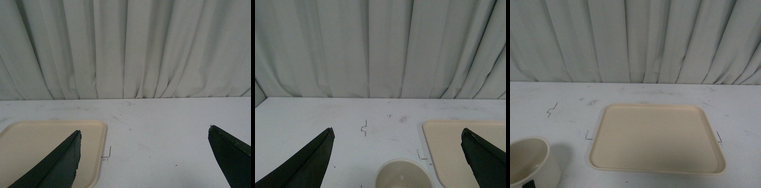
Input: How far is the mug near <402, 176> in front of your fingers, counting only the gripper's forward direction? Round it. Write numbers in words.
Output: Ten centimetres
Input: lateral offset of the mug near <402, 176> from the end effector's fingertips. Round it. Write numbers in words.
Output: Right by three centimetres
